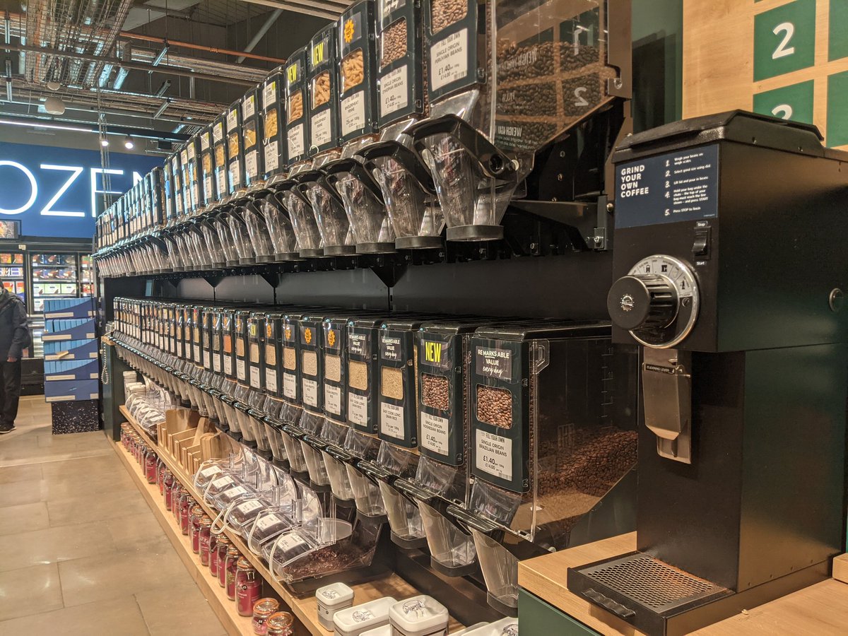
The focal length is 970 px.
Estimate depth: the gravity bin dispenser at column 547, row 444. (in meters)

around 1.58 m

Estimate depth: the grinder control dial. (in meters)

around 1.29 m

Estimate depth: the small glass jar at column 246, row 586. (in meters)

around 2.81 m

